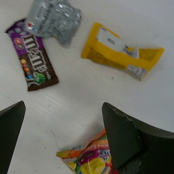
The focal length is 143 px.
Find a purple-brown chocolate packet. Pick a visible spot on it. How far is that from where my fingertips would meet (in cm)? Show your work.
Where the fingertips would meet: at (63, 104), depth ≈ 14.9 cm
Purple-brown chocolate packet: at (33, 60), depth ≈ 26.0 cm
Ahead = object depth − fingertip depth = 26.0 − 14.9 = 11.1 cm
Right of the fingertips ≈ -6.0 cm
Down from the fingertips ≈ -6.9 cm
Distance = √(ahead² + right² + down²) = √(11.1² + (-6.0)² + (-6.9)²) = 14.4 cm
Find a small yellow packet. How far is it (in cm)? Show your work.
Position in the image: (122, 54)
Edges: (87, 39), (154, 65)
Size in pixels = √((154 − 87)² + (65 − 39)²) = 72 px
Real size ≈ 12.3 cm
Distance = focal length × real size / size in pixels = 143 × 12.3 / 72 = 24.4 cm
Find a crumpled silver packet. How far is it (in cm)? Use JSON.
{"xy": [53, 16], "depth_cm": 24.7}
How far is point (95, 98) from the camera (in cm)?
27.5
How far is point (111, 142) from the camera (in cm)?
12.0
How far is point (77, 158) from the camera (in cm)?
25.1
